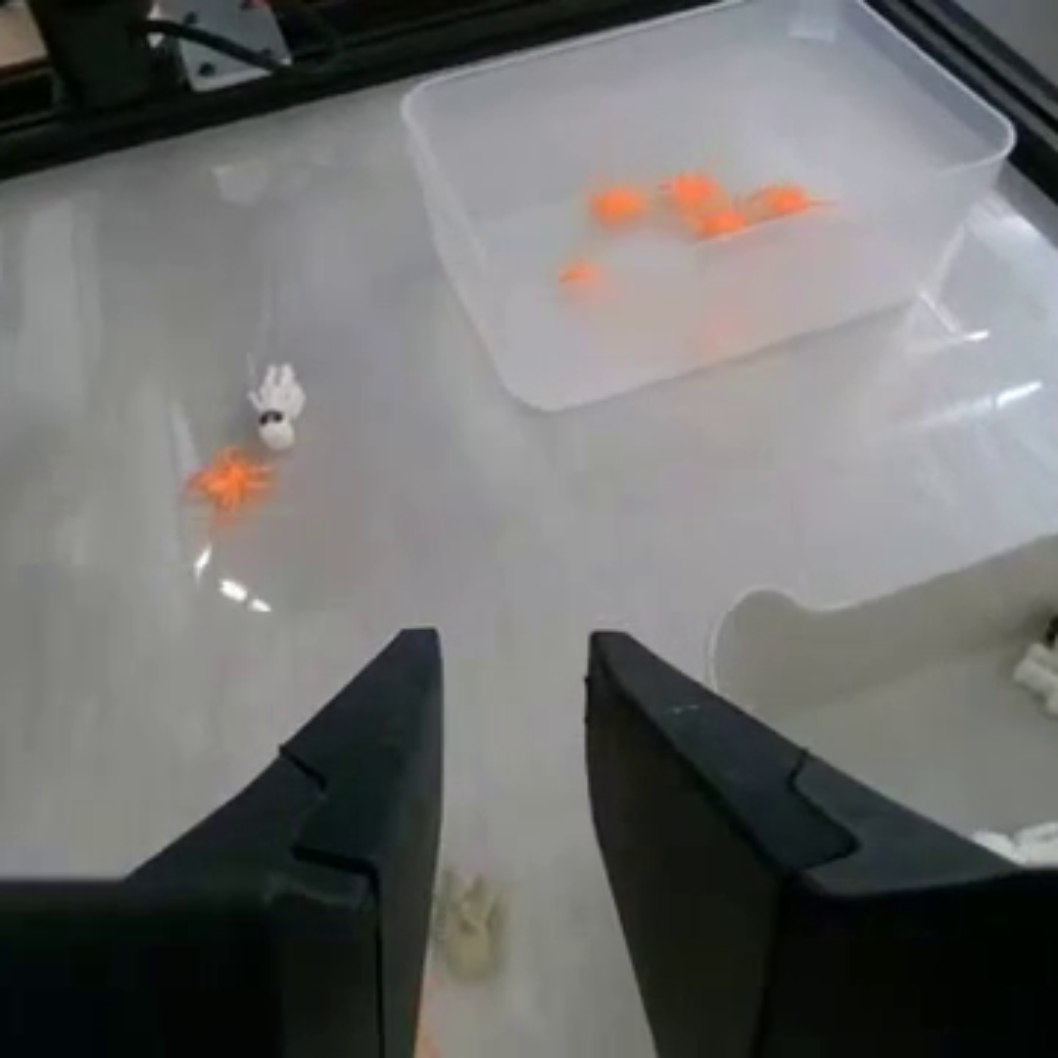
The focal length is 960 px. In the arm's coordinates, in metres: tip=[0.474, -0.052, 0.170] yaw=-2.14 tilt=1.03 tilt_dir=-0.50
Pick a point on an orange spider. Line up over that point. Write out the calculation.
Orange spider: pixel (233, 480)
Spot straight below the gripper: (560, 1004)
Error right in the image: about -0.103 m
Error up in the image: about 0.170 m
Image right, in the arm's axes = (cos(yaw), sin(yaw)) = (cos(-2.14), sin(-2.14)) = (-0.539, -0.842)
Image up, in the arm's axes = (-sin(yaw), cos(yaw)) = (0.842, -0.539)
Move = error right * image right + error up * image up = -0.103 * (-0.539, -0.842) + 0.170 * (0.842, -0.539) = (0.199, -0.005) m
Target = tip + move = (0.474, -0.052) + (0.199, -0.005) = (0.673, -0.057) m
Length of the move = sqrt(0.199^2 + (-0.005)^2) = 0.199 m
Lined up to begin with (within 0.02 m)? 0.199 >= 0.02, so no
